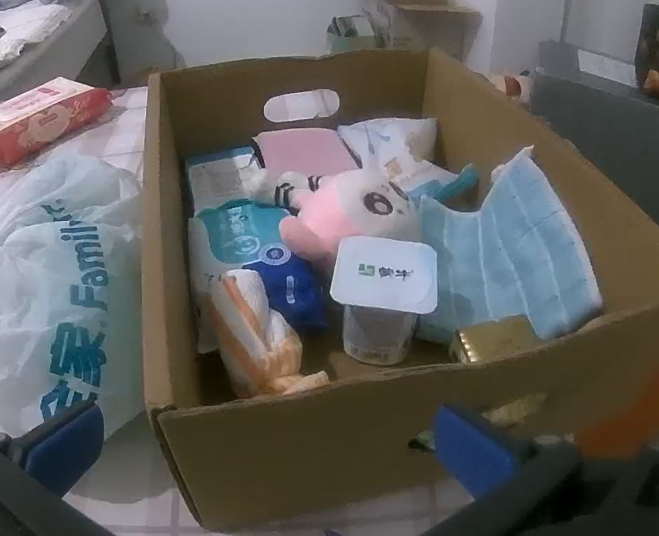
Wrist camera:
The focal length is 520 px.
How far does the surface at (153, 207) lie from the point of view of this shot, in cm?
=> 25.9 cm
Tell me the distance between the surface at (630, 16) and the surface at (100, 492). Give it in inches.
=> 64.1 in
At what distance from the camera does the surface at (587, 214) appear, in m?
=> 0.271 m
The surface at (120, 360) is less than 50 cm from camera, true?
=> yes
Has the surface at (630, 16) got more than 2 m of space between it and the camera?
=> no
